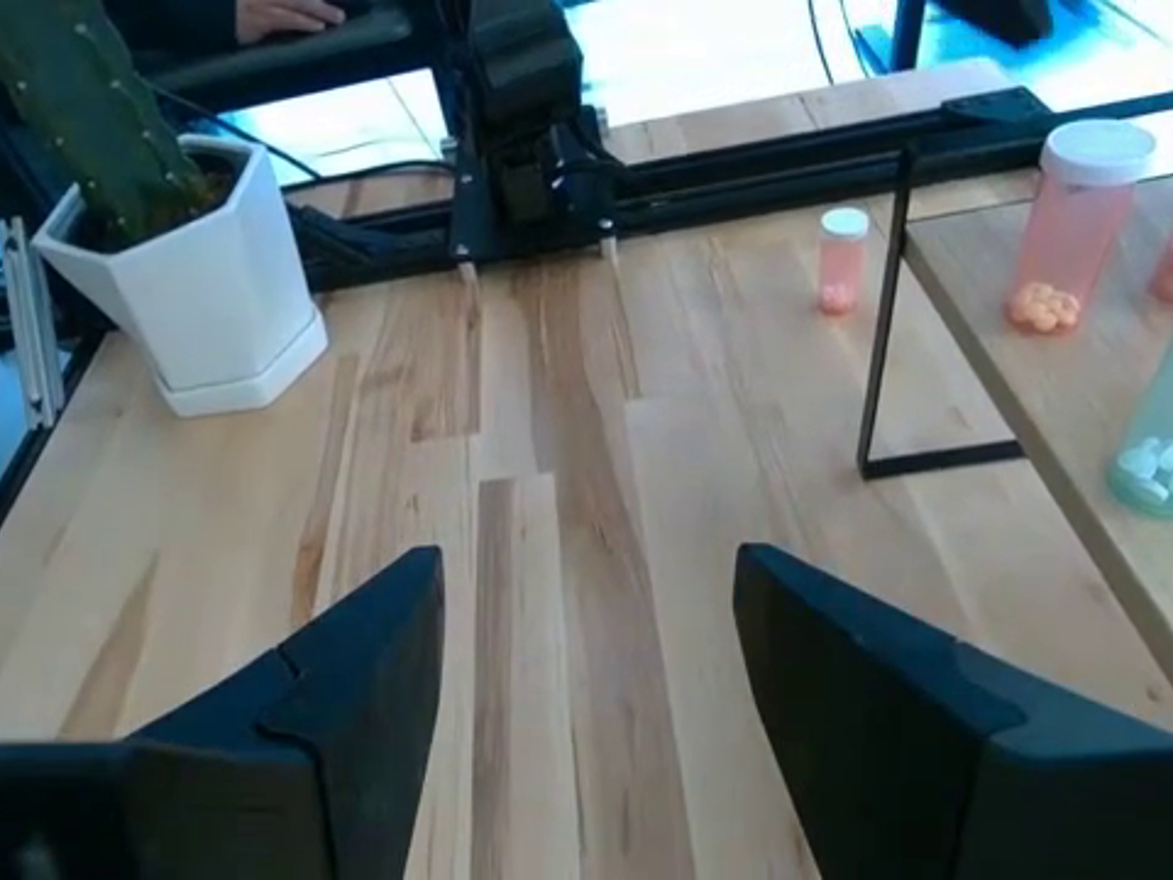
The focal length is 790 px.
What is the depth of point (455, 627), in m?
0.394
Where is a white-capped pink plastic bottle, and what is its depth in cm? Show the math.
Position in the image: (844, 221)
Edge pixels: (836, 315), (846, 207)
Span in pixels = √((846 - 836)² + (315 - 207)²) = 108 px
True span ≈ 6.6 cm
Depth = focal length × true span / span in pixels = 790 × 6.6 / 108 = 48.3 cm
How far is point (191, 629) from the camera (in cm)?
42.3
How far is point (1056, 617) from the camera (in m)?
0.342
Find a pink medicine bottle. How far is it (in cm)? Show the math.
Position in the image: (1093, 160)
Edge pixels: (1022, 331), (1110, 121)
Span in pixels = √((1110 - 1022)² + (331 - 121)²) = 228 px
True span ≈ 6.6 cm
Depth = focal length × true span / span in pixels = 790 × 6.6 / 228 = 22.9 cm
